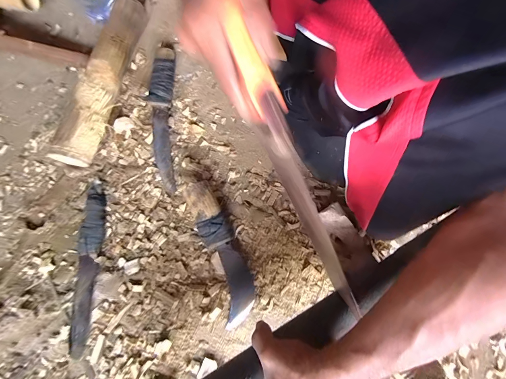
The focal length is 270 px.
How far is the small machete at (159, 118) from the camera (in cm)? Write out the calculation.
Edges: (168, 42), (167, 192)
Actual size parallel to the image plane: about 29.6 cm
Apparent size = sqrt((168 - 167)^2 + (192 - 42)^2) = 150 px
Depth = focal length * actual size / apparent size = 270 * 29.6 / 150 = 53.3 cm
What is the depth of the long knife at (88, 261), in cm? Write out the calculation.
Edges: (100, 181), (71, 357)
Actual size parallel to the image plane: about 29.7 cm
Apparent size = sqrt((100 - 71)^2 + (357 - 181)^2) = 178 px
Depth = focal length * actual size / apparent size = 270 * 29.7 / 178 = 45.1 cm
